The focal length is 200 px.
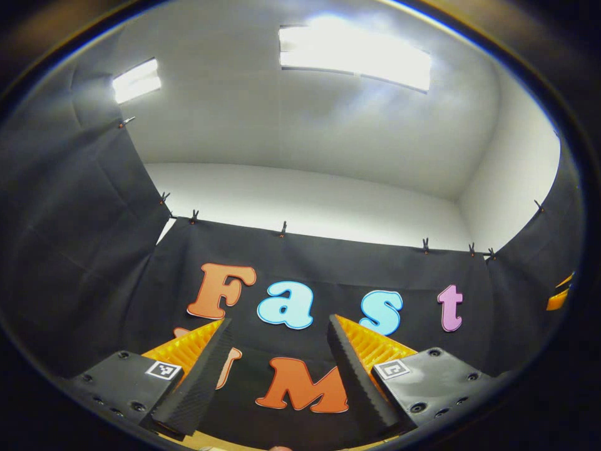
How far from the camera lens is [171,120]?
1240mm

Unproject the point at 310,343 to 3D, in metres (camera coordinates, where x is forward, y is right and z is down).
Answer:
(0.509, 0.041, 0.404)

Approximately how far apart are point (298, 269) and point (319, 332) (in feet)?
0.911

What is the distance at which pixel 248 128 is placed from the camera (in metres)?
1.384

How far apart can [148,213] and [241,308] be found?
2.730 ft

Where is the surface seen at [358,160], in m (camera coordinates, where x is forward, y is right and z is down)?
(1.590, 0.509, -0.633)

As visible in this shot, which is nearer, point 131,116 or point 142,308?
point 142,308

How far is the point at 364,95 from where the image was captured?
103.1 centimetres

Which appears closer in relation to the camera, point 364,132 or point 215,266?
point 215,266

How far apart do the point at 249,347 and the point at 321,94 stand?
5.178 feet

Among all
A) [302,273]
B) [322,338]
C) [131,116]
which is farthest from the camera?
[131,116]

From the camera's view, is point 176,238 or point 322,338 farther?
point 176,238

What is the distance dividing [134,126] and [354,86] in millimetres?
1973

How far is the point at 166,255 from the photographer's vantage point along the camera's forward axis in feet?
2.612

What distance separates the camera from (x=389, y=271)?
707 mm

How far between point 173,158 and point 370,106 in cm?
192.0

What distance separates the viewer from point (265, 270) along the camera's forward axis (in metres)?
0.719

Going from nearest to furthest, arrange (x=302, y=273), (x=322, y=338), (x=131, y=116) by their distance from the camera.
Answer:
1. (x=322, y=338)
2. (x=302, y=273)
3. (x=131, y=116)

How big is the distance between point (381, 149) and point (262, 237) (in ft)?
4.212

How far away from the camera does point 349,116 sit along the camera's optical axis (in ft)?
4.005

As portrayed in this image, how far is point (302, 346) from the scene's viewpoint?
505 millimetres

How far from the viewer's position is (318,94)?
3.521ft

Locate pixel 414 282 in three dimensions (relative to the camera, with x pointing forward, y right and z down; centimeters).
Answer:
(66.0, 45.2, 24.6)
